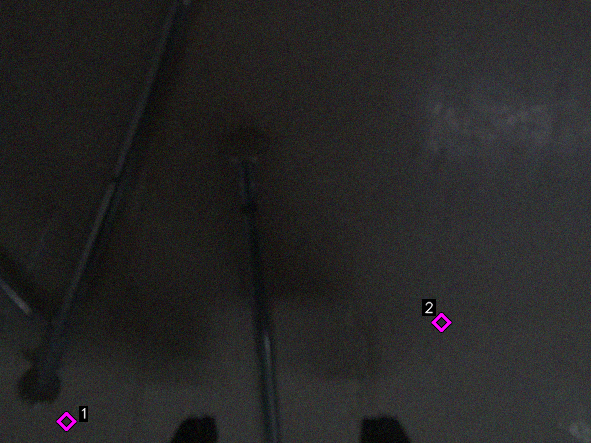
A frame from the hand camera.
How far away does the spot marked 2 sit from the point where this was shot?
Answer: around 0.102 metres
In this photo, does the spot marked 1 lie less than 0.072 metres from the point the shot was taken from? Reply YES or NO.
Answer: NO
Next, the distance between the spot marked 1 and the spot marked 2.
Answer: around 0.069 metres
